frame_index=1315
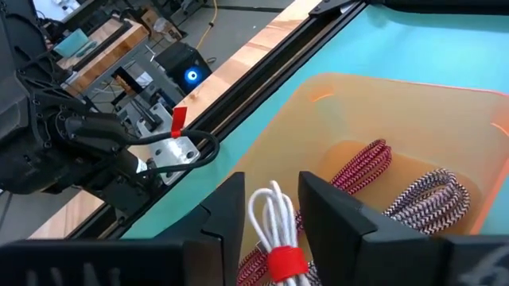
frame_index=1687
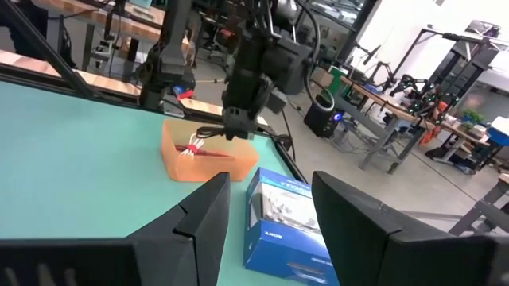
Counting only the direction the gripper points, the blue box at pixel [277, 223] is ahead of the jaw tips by 22.6 cm.
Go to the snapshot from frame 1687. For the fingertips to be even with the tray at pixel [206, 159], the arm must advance 32.8 cm.
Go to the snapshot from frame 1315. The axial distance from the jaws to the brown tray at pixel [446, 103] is 3.5 cm.
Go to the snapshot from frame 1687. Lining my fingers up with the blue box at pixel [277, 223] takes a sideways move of 2.7 cm to the right.
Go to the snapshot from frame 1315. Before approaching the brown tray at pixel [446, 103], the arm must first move 8.9 cm to the right and 2.8 cm up.
